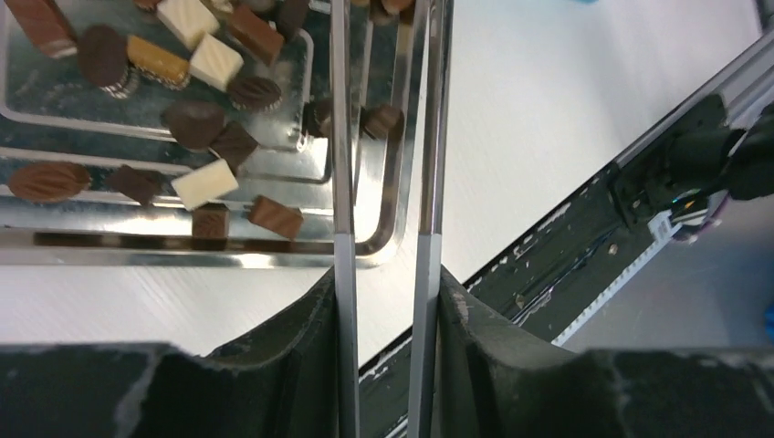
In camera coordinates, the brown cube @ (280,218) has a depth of 11.0 inches.
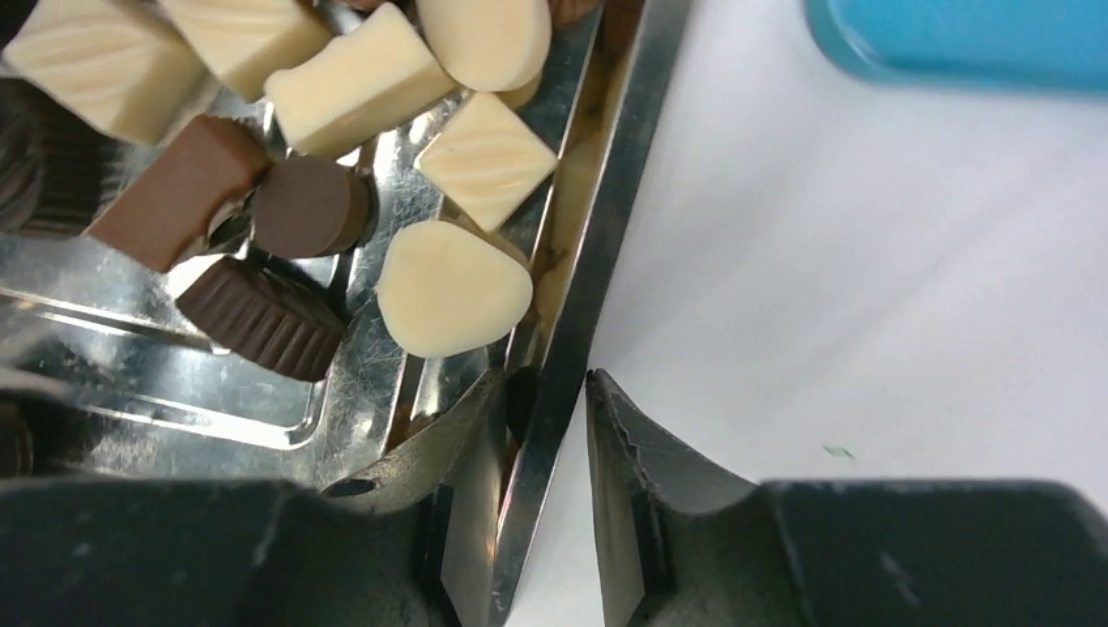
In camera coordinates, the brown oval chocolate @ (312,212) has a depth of 4.8 inches.
